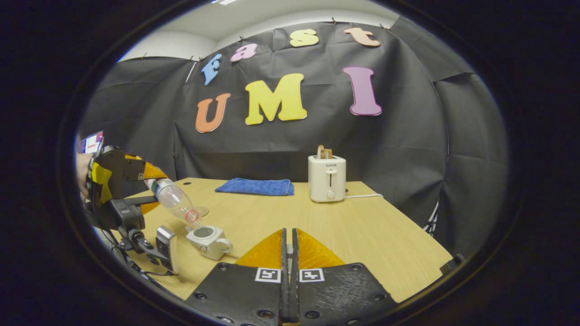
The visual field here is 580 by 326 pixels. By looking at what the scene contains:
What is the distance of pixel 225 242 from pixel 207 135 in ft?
2.924

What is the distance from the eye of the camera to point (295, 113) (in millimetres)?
673

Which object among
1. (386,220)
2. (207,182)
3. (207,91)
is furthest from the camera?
(207,91)

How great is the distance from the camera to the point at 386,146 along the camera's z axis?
21.77 inches

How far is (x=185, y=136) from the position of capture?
2.889 feet

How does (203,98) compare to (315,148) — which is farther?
(203,98)

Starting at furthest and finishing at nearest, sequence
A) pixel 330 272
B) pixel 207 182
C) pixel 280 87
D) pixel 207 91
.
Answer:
pixel 207 91
pixel 207 182
pixel 280 87
pixel 330 272

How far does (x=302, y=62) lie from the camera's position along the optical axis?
622mm

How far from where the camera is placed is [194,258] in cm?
16.6

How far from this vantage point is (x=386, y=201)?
0.410 metres

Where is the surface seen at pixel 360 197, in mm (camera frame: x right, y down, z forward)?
(258, 130, 490)

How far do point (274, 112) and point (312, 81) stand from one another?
27.9 cm

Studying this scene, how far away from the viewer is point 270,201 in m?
0.506

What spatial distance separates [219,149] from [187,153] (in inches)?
14.60

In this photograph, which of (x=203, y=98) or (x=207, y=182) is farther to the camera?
(x=203, y=98)

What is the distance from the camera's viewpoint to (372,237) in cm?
23.8

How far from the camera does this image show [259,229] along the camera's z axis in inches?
12.31

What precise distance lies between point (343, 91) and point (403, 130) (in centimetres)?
35.1

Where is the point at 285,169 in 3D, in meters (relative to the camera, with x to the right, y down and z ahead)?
(-0.034, 0.016, 0.738)

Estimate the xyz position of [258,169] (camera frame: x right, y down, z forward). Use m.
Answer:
(-0.182, 0.017, 0.773)

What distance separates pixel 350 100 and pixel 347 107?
0.043m

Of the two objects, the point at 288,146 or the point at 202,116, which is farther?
the point at 202,116

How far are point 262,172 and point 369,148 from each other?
565 millimetres
